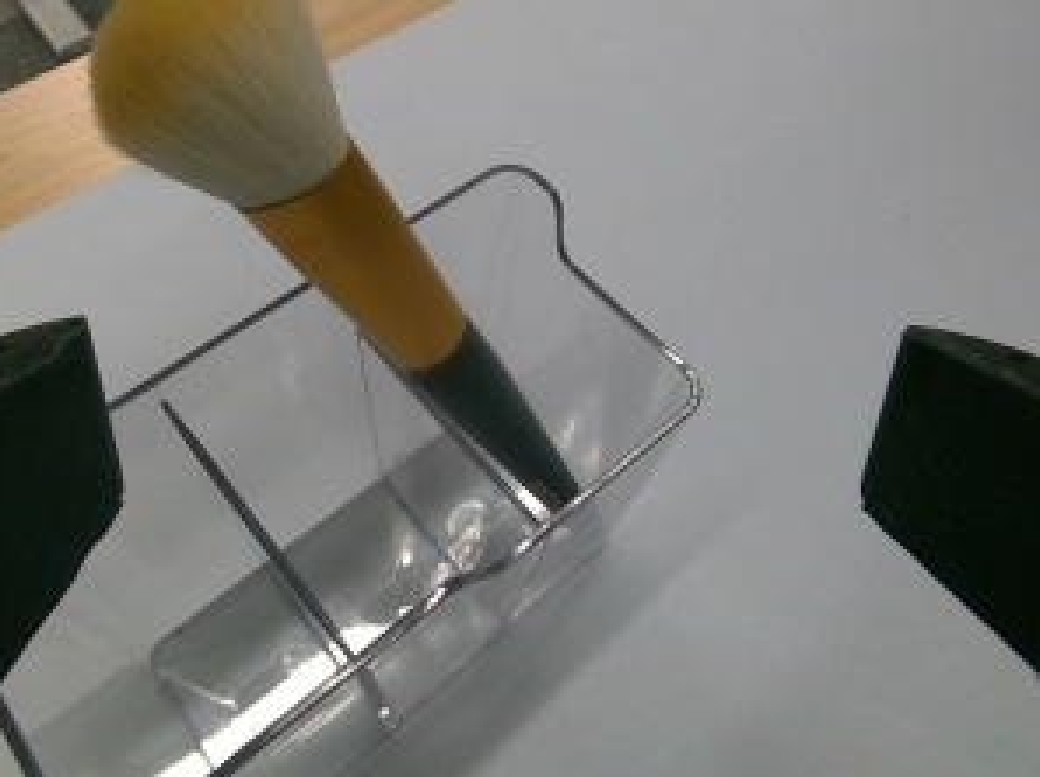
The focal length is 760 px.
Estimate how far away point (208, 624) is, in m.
0.21
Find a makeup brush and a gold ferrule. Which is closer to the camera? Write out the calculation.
Makeup brush: at (215, 92), depth ≈ 9.1 cm
Gold ferrule: at (337, 229), depth ≈ 11.7 cm
Depths: 9.1 < 11.7
Closer: makeup brush
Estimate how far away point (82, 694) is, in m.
0.20
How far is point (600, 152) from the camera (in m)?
0.30
